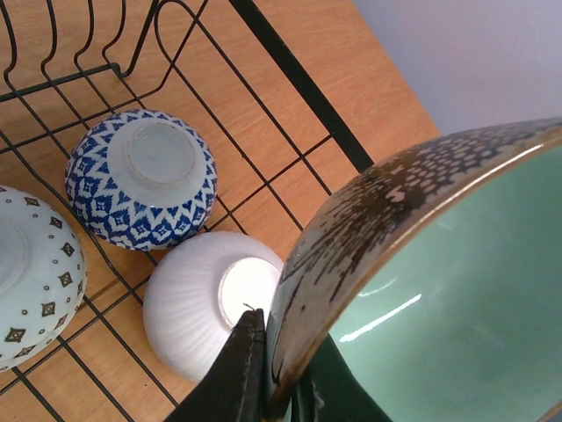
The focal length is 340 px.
With an aperture of 5.3 cm, is the gripper wide enough for the blue-and-white bowl @ x=141, y=173?
no
Considering only the image's vertical axis, to reach the rack @ x=118, y=70, which way does the blue-and-white bowl @ x=141, y=173 need to move?
up
Quick one: in the image, is the white ribbed bowl @ x=194, y=307 down or up from the blue-and-white bowl @ x=141, y=173?
down
Identify the direction, left or right, in which the blue-and-white bowl @ x=141, y=173 must move to be horizontally centred in the picture.
right
